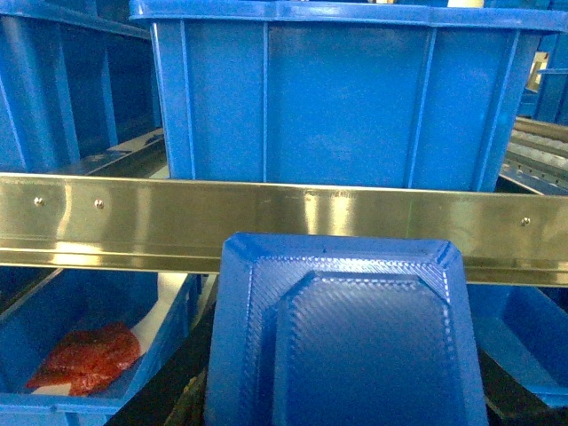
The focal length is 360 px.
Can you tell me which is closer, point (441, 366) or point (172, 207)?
point (441, 366)

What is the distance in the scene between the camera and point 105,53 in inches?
16.66

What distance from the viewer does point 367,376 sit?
0.200ft

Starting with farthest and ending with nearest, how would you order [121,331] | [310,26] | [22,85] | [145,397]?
1. [121,331]
2. [22,85]
3. [310,26]
4. [145,397]

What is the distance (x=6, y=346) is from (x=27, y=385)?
0.089 m

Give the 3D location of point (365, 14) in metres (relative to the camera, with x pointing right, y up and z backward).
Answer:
(0.054, 0.155, -0.266)

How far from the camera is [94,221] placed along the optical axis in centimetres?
33.0

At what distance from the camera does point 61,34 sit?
343 mm

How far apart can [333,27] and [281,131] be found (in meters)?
0.089

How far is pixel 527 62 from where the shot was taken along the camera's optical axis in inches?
11.61

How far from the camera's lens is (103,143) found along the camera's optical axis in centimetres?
44.5

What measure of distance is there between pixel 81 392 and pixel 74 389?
0.047ft

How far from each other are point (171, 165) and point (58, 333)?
0.736 metres

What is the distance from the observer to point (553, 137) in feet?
3.134

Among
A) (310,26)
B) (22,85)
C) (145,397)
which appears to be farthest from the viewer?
(22,85)

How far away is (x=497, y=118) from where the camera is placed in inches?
12.07

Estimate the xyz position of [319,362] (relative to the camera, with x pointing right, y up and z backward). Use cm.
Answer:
(0.4, -2.4, -6.0)

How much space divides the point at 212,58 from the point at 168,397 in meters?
0.275

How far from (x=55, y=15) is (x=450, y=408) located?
0.413 m

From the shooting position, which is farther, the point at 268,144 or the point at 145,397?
the point at 268,144

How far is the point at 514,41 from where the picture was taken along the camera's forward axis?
0.281 metres

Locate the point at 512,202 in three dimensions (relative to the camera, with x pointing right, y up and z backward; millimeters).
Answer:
(192, 17, -313)

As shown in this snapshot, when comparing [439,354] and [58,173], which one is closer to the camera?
[439,354]
